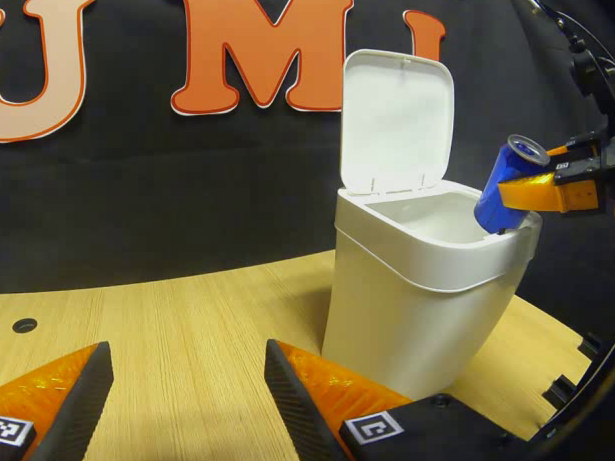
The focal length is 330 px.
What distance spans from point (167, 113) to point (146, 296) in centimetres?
37.7

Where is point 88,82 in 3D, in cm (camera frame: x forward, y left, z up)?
(33.4, 29.6, 24.9)

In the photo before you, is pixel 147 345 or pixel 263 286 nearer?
pixel 147 345

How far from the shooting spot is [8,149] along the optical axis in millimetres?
309

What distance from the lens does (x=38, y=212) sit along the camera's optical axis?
1.243 feet

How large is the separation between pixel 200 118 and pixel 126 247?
0.933 ft

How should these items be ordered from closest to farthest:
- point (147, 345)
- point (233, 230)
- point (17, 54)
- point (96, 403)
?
point (96, 403)
point (17, 54)
point (147, 345)
point (233, 230)

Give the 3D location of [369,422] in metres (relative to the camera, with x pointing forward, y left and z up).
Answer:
(0.072, -0.023, -0.057)

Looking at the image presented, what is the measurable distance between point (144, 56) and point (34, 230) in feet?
1.25

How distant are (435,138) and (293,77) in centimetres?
26.6

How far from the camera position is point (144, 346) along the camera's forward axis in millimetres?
435

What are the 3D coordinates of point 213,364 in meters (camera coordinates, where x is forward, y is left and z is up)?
(0.439, 0.126, -0.236)

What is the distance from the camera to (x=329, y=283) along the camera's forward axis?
25.21 inches

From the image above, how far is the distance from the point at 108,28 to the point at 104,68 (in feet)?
0.25

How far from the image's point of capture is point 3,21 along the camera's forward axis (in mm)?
204

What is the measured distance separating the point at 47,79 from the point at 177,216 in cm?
33.7

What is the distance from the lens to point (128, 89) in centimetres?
37.3

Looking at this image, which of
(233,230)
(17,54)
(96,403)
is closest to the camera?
(96,403)

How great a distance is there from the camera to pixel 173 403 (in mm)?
355

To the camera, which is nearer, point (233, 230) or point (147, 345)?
point (147, 345)

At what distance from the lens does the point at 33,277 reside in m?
0.42

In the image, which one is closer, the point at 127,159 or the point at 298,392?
the point at 298,392

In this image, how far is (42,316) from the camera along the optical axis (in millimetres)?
411
